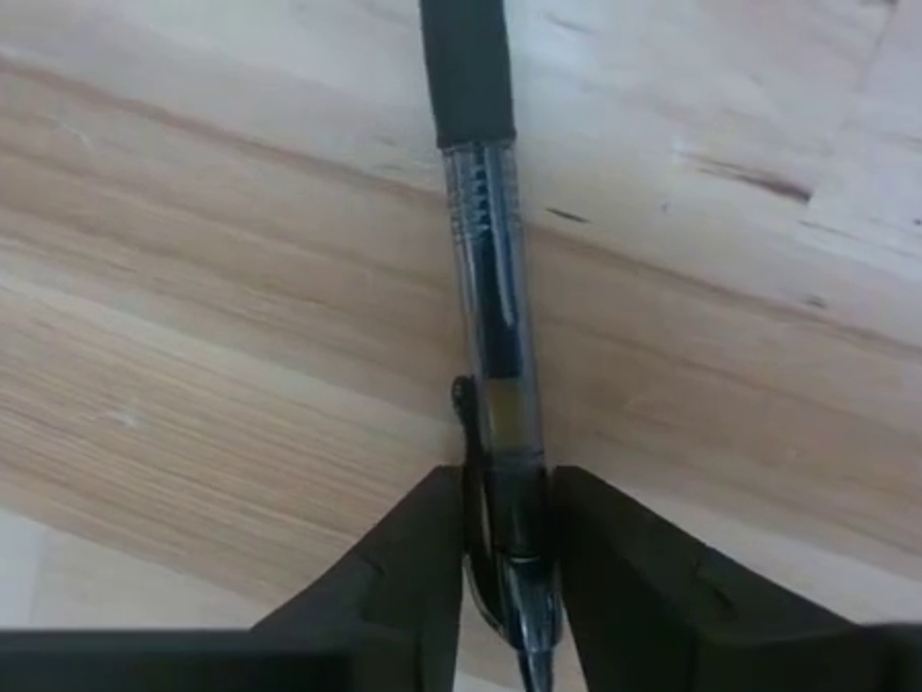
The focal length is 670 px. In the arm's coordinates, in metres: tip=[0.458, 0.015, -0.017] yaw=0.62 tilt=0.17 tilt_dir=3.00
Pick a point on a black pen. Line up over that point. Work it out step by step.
Black pen: at (487, 370)
Going straight down, the gripper lands at: (508, 485)
Error right in the image: about -0.004 m
Error up in the image: about 0.022 m
Image right, in the arm's axes = (cos(yaw), sin(yaw)) = (cos(0.62), sin(0.62)) = (0.814, 0.581)
Image up, in the arm's axes = (-sin(yaw), cos(yaw)) = (-0.581, 0.814)
Move = error right * image right + error up * image up = -0.004 * (0.814, 0.581) + 0.022 * (-0.581, 0.814) = (-0.016, 0.016) m
New position = tip + move = (0.458, 0.015) + (-0.016, 0.016) = (0.442, 0.031) m
Distance to move = sqrt((-0.016)^2 + 0.016^2) = 0.023 m
Already lined up (within 0.02 m)? 0.023 >= 0.02, so no
